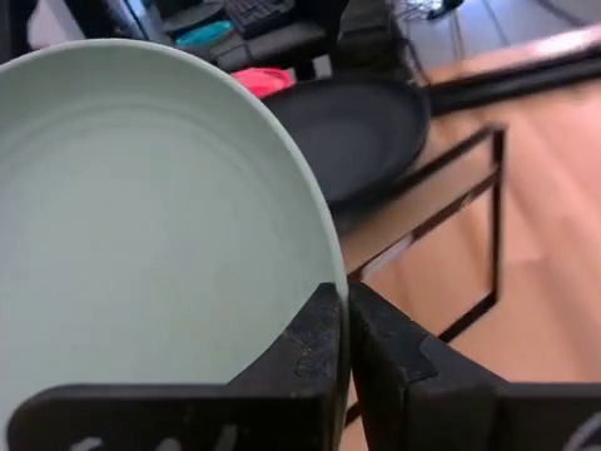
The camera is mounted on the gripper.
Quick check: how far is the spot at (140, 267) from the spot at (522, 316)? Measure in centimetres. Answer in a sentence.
The straight-line distance between the spot at (140, 267) and the spot at (522, 316) is 33.0 centimetres.
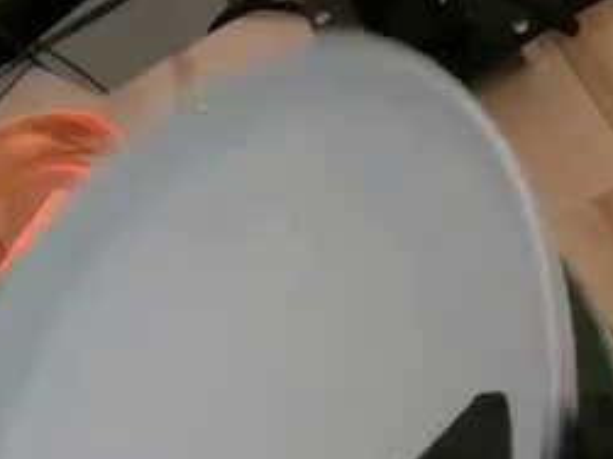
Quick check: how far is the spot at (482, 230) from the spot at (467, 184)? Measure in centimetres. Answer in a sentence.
The straight-line distance between the spot at (482, 230) and the spot at (467, 184) is 1.2 centimetres.
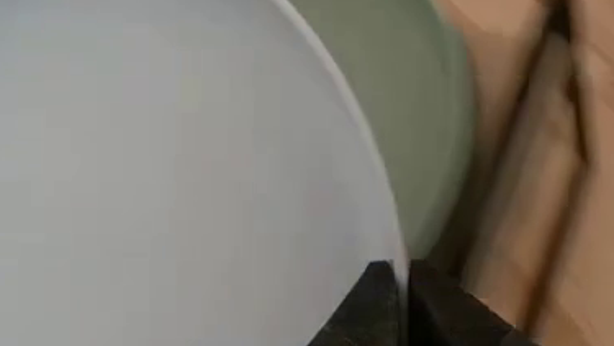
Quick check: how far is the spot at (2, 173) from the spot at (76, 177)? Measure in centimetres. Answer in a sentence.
The straight-line distance between the spot at (2, 173) and the spot at (76, 177) is 2.3 centimetres.
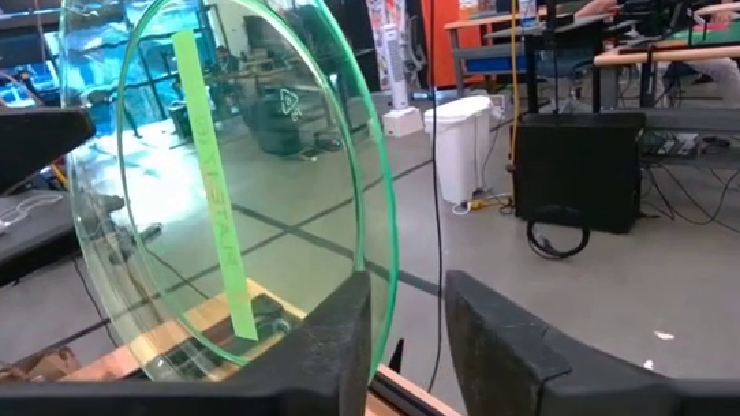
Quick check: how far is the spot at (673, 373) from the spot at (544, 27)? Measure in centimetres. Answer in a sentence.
The straight-line distance between the spot at (673, 373) and the spot at (544, 27) is 194.0 centimetres.
